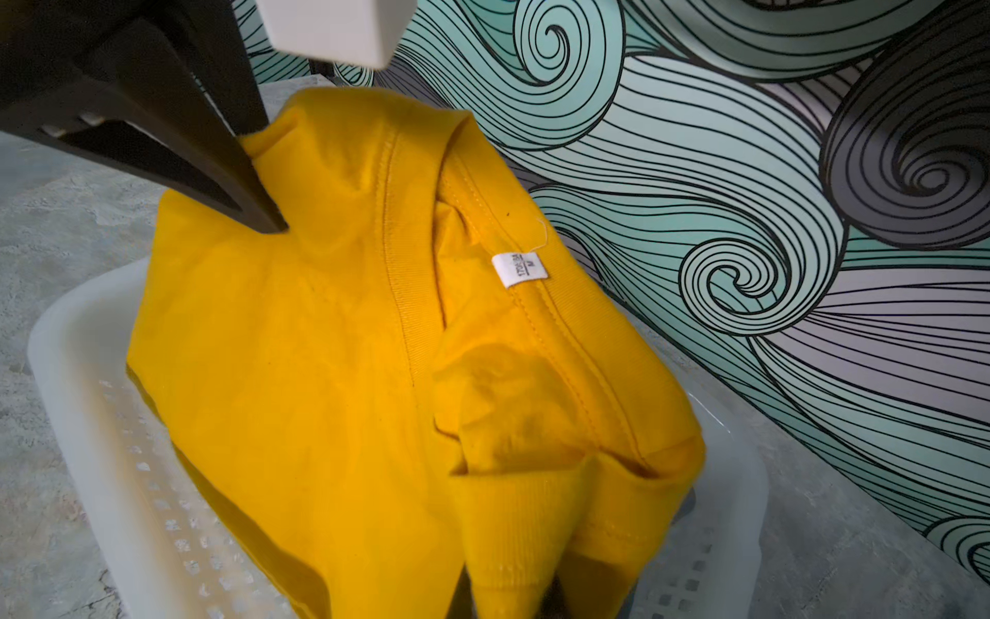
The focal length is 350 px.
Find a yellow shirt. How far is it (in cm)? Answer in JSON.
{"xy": [417, 422], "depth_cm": 14.3}
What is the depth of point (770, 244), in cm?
33.1
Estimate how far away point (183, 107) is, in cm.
11.8
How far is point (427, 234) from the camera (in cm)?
14.6
